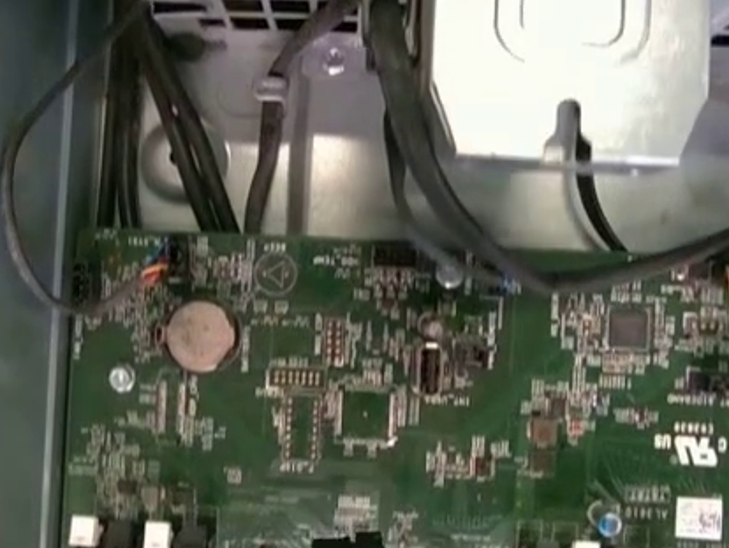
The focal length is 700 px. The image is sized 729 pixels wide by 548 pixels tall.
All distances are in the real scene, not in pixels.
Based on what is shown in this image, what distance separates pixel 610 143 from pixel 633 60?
15mm

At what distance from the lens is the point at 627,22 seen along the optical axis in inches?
4.94

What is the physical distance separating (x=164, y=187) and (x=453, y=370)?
0.11m

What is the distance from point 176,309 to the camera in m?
0.20

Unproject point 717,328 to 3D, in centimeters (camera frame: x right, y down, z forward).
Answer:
(10.1, 1.6, 20.7)

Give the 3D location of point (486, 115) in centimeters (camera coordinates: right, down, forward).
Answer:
(2.1, -2.8, 12.4)

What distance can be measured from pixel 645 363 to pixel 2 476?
17.7 centimetres

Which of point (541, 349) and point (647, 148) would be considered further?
point (541, 349)

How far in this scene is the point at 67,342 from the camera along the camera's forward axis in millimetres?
202

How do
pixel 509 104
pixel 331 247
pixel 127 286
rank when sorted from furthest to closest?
pixel 331 247
pixel 127 286
pixel 509 104

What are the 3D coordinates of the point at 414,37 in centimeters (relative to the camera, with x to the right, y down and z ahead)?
(1.0, -4.6, 13.9)

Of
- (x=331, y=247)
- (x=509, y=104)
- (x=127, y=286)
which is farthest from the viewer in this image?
(x=331, y=247)

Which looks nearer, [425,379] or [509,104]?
[509,104]

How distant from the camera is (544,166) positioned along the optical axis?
0.13 meters

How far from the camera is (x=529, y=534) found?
203 mm

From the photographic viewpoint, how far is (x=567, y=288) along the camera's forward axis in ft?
0.64

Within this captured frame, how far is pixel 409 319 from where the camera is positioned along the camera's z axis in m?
0.20

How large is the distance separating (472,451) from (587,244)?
0.07 meters

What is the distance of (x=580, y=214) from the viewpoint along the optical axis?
22.1cm

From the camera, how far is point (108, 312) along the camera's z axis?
0.20 m

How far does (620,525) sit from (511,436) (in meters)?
0.04

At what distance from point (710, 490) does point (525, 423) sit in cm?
5.6

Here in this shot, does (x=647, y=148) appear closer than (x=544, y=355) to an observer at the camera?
Yes
